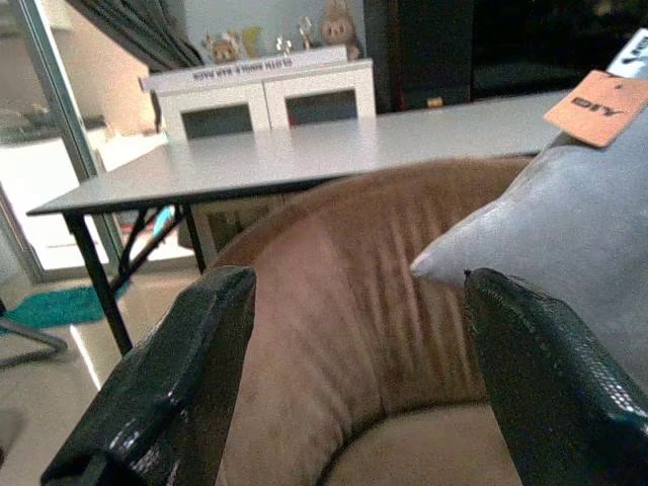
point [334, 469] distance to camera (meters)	0.57
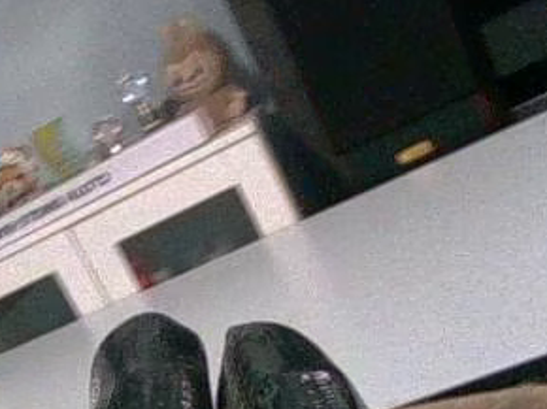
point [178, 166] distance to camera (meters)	1.21
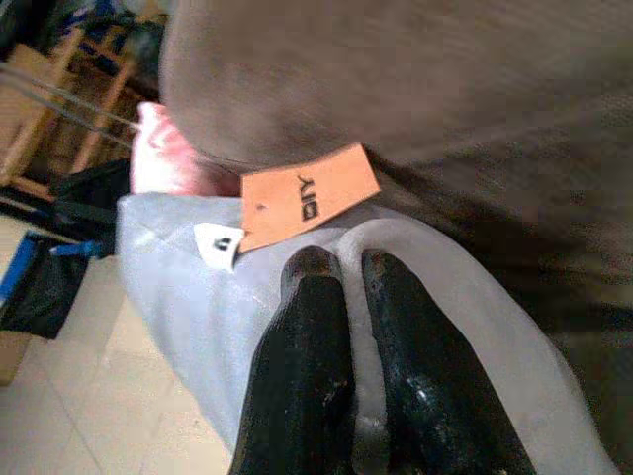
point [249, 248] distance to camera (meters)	0.17
